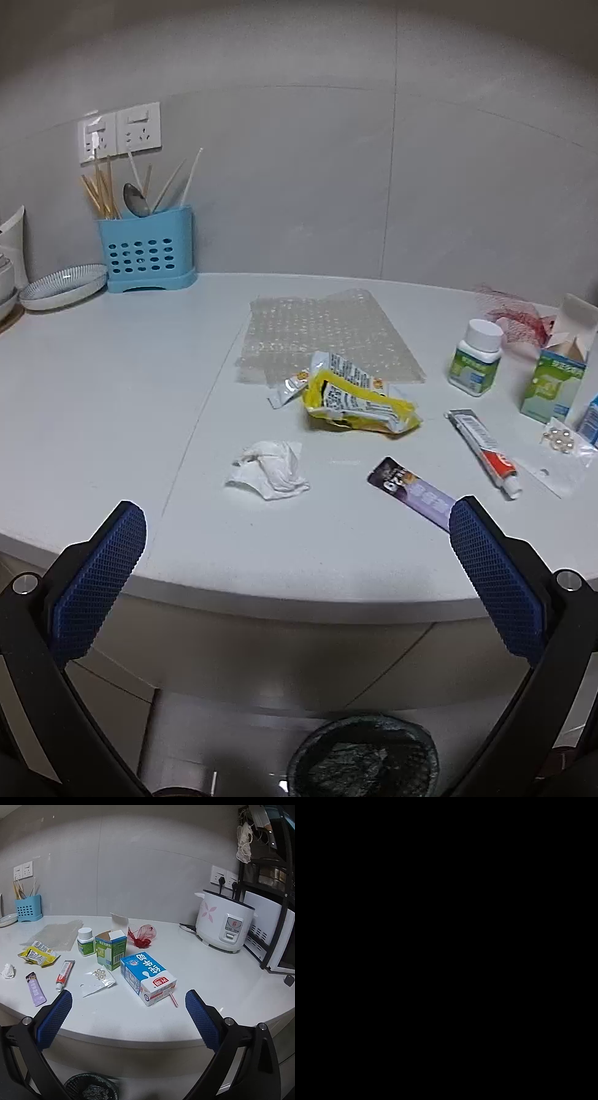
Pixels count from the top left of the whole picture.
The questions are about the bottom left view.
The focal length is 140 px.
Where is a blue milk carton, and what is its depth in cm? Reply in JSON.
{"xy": [147, 977], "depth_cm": 24.7}
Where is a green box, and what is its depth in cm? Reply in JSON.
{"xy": [112, 950], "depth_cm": 29.1}
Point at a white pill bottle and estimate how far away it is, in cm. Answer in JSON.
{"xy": [86, 942], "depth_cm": 33.9}
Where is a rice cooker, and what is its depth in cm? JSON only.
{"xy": [224, 923], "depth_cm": 37.8}
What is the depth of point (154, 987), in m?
0.229
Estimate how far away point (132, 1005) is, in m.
0.241
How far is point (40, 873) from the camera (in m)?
0.520
